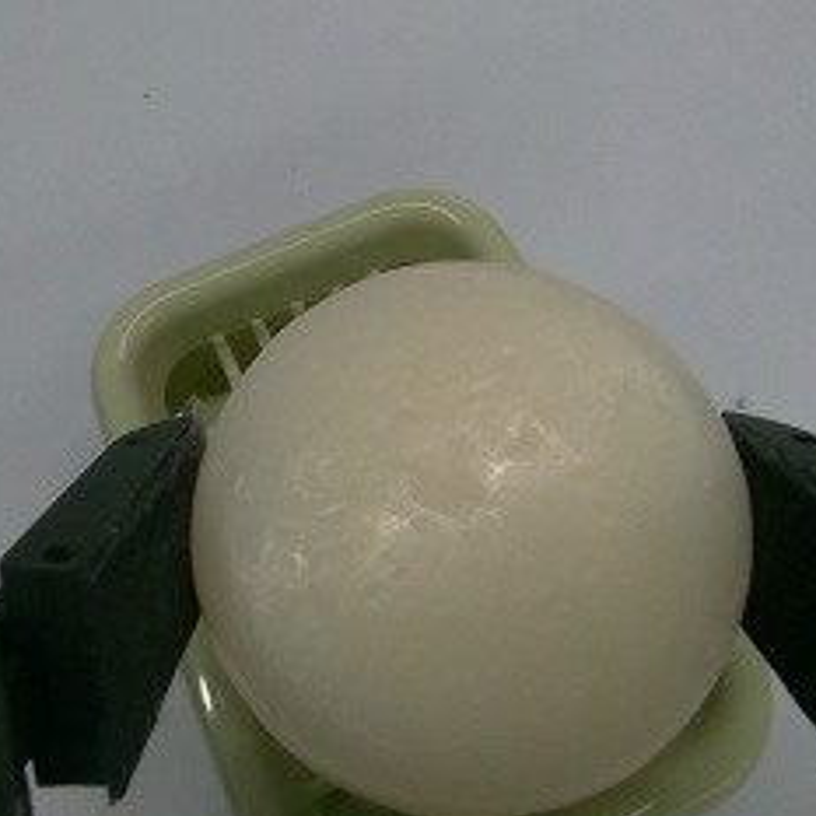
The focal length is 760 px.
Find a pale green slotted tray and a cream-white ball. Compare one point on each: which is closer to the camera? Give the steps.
Pale green slotted tray: pixel (166, 344), depth ≈ 14.8 cm
Cream-white ball: pixel (474, 541), depth ≈ 7.4 cm
Compare the depths: 7.4 < 14.8
Answer: cream-white ball
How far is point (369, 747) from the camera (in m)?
0.072
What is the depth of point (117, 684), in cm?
7.1
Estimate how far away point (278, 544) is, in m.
0.077
